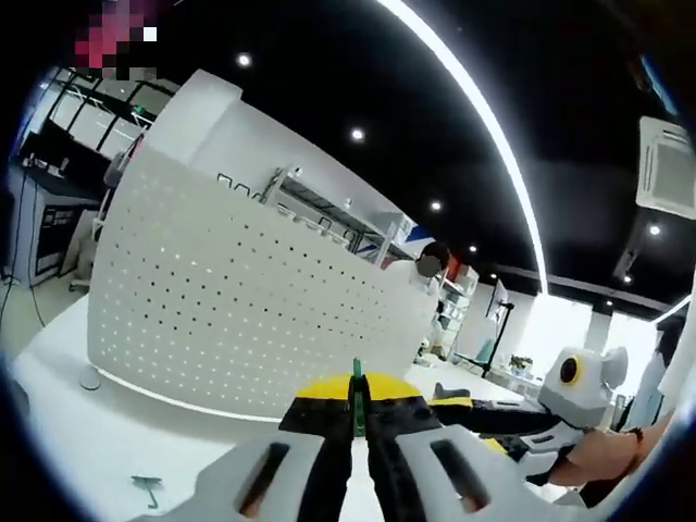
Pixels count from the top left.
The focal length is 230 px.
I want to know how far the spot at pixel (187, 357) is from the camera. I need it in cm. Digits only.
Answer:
26.7
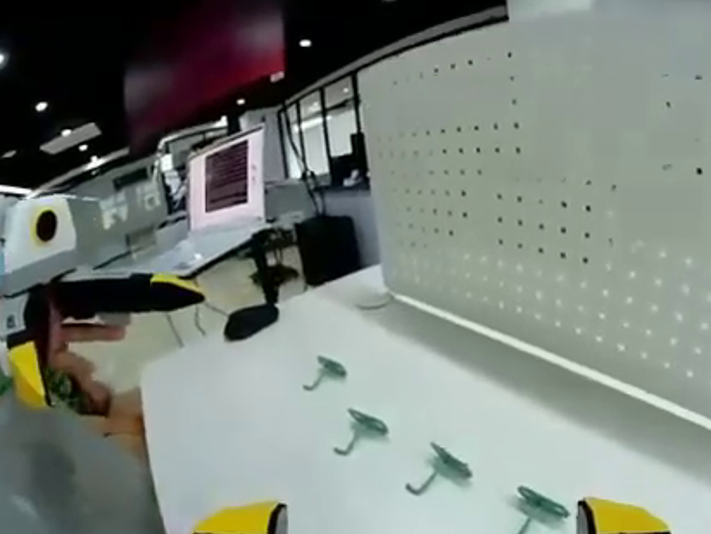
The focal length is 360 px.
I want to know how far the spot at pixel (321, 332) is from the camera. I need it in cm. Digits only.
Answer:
52.8
